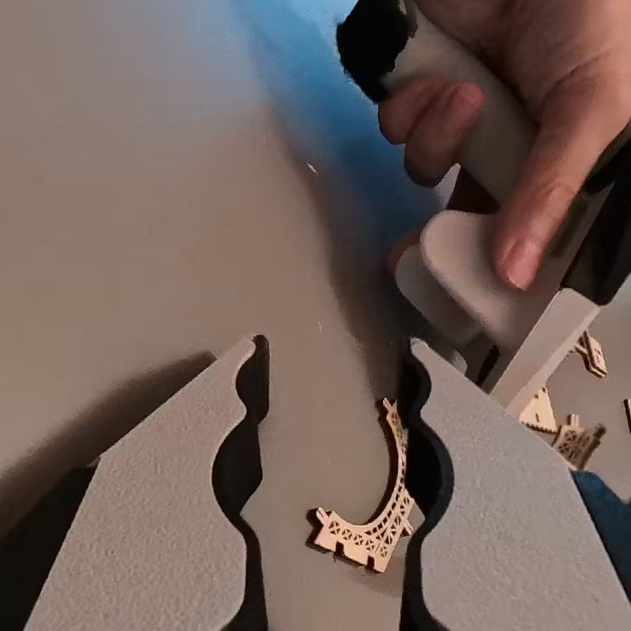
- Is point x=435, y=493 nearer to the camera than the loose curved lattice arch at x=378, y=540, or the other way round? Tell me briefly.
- The nearer one is point x=435, y=493.
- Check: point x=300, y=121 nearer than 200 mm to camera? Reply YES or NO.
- NO
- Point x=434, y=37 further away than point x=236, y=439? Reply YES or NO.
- YES
